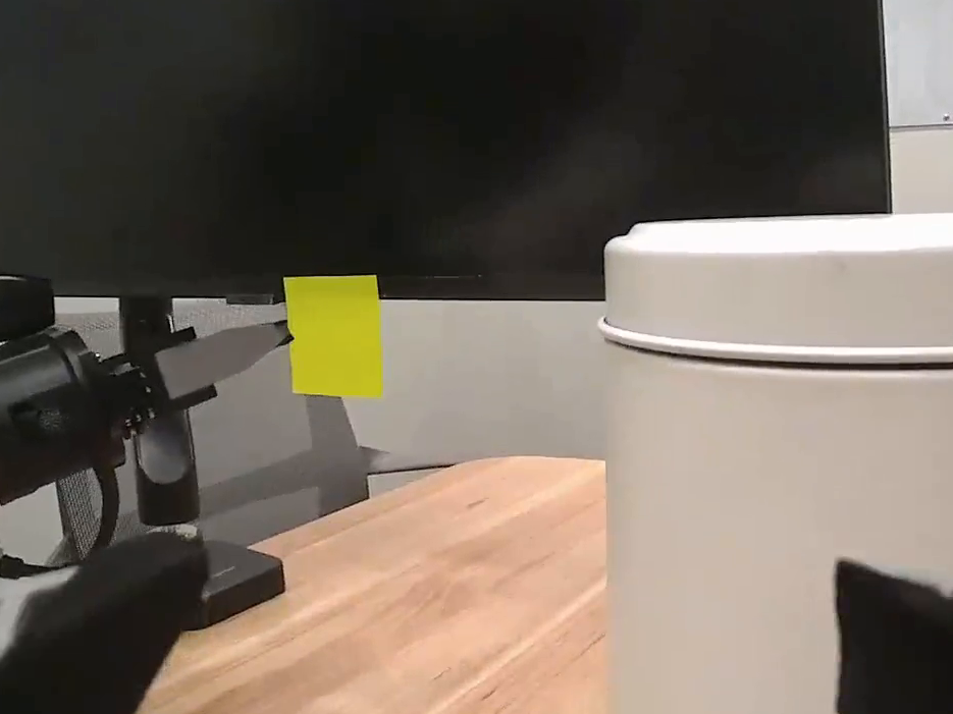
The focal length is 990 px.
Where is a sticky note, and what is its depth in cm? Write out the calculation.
Pixel: (328, 309)
Endpoints: (331, 276), (336, 395)
Span in pixels = sqrt((336 - 331)**2 + (395 - 276)**2) = 119 px
Real span ~ 7.6 cm
Distance = focal length * real span / span in pixels = 990 * 7.6 / 119 = 63.2 cm
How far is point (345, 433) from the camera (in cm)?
142.3
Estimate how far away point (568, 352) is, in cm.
320.5
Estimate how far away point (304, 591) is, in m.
0.737
